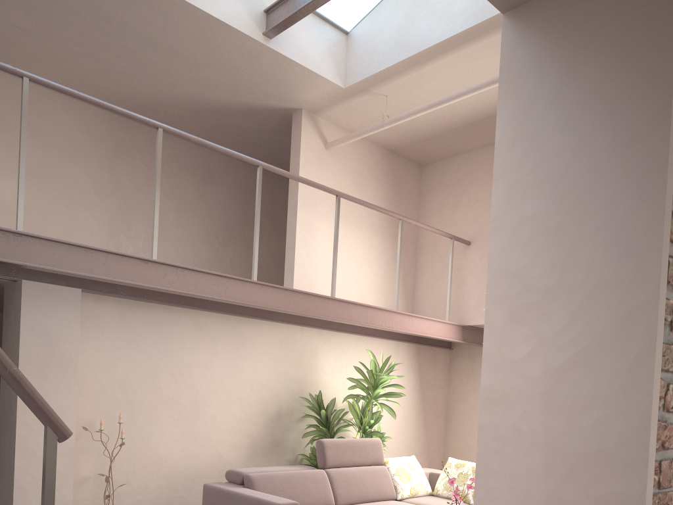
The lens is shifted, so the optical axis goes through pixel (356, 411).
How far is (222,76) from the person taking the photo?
5.57 m

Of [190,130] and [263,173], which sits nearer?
[190,130]

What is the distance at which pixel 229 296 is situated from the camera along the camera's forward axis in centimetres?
471

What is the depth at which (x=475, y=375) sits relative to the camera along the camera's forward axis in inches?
300

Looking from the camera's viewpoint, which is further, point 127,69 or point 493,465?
point 127,69

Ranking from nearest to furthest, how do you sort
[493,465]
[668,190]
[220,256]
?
[668,190] < [493,465] < [220,256]

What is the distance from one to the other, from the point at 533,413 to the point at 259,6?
5.13 metres

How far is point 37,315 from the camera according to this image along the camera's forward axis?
4228 mm

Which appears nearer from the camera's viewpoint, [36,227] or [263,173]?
[36,227]

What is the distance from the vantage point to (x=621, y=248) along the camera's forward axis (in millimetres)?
1173

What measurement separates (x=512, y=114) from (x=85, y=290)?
4.05 metres

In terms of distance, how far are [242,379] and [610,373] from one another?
4.77 m

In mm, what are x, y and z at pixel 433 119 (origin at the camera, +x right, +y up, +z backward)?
(797, 3037, -6190)

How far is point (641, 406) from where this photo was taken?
1.14m

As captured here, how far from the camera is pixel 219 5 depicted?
15.4 ft

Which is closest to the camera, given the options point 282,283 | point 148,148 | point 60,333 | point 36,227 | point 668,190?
point 668,190

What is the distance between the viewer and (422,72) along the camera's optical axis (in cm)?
531

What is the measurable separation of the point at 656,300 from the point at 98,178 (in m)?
6.65

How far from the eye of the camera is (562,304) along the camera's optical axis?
1258mm

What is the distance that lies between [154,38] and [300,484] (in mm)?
3942

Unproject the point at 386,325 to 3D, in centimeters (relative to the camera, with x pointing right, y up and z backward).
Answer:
(30, 86, -600)

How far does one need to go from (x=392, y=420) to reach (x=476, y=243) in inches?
89.4

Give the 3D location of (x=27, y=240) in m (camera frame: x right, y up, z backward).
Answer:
(-2.04, 1.06, -3.69)
